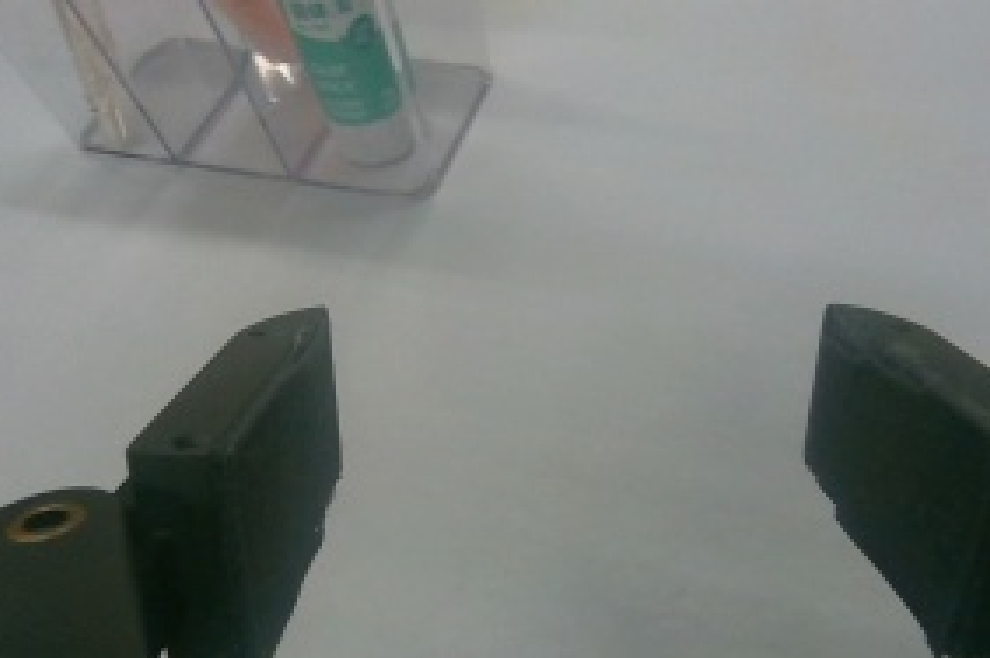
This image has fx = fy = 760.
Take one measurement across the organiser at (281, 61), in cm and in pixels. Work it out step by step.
Physical size ≈ 13.5 cm
Edges: (19, 70), (488, 70)
Size in pixels = 488 - 19 = 469 px
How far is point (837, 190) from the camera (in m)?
0.198
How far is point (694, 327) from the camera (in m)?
0.180
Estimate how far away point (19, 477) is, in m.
0.180
